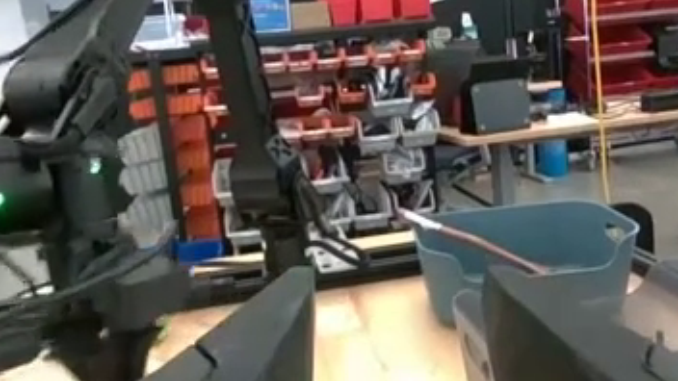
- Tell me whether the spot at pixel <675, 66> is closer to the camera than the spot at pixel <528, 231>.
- No
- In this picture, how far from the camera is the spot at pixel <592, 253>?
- It's roughly 2.1 feet from the lens.
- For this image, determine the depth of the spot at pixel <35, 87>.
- Close to 1.4 feet.
